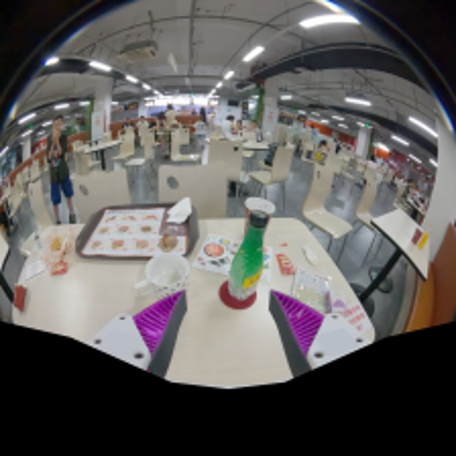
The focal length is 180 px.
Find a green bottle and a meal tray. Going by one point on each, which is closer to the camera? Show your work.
Green bottle: at (245, 271), depth ≈ 29.5 cm
Meal tray: at (190, 224), depth ≈ 55.5 cm
Compare the depths: 29.5 < 55.5
Closer: green bottle
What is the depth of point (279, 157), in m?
1.778
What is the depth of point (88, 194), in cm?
68.6
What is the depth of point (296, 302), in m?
0.113
